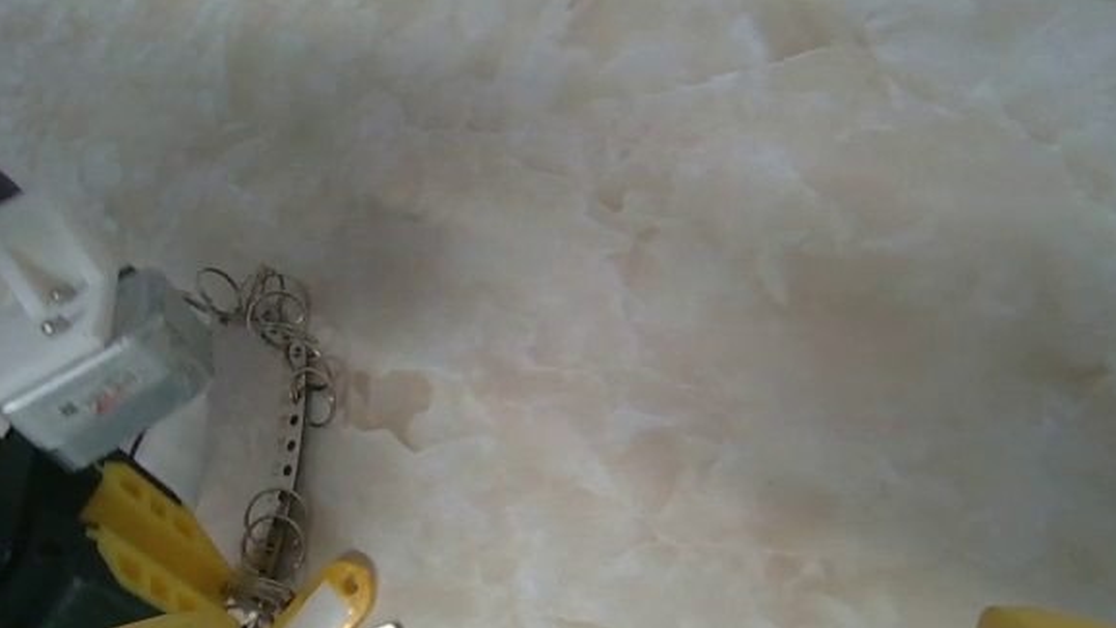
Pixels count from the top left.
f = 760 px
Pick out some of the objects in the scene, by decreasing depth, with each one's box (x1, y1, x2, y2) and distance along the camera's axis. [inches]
- metal key ring: [249, 269, 311, 317]; 12.8 in
- metal key ring: [253, 323, 301, 350]; 12.3 in

